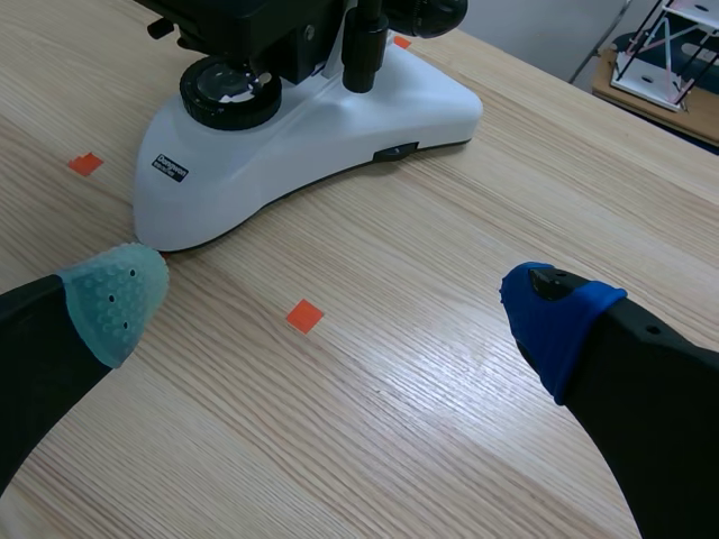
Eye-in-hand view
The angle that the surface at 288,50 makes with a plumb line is 9°.
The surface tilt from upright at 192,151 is 64°.
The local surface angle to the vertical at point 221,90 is 88°.
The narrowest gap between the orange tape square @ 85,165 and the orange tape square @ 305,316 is 7.6 inches.
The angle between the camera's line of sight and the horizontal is 59°.
